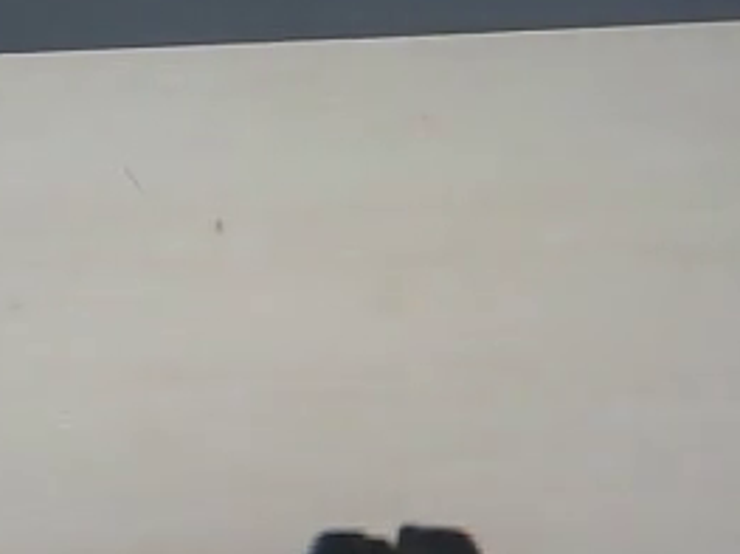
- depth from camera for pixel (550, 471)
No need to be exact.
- approximately 376mm
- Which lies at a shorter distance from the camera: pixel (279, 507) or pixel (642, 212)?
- pixel (279, 507)
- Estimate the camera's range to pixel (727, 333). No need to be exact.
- approximately 423mm
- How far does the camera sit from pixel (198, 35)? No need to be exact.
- approximately 943mm
